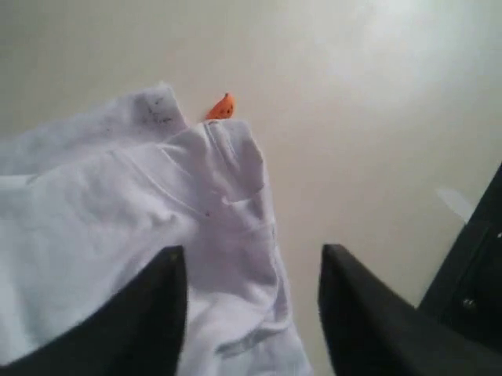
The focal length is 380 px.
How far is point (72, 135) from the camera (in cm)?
25.2
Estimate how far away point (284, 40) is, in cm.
32.6
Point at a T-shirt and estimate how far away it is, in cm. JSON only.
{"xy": [118, 220], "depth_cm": 23.6}
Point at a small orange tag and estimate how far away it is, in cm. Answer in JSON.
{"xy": [221, 106], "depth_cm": 29.2}
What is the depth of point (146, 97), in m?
0.273
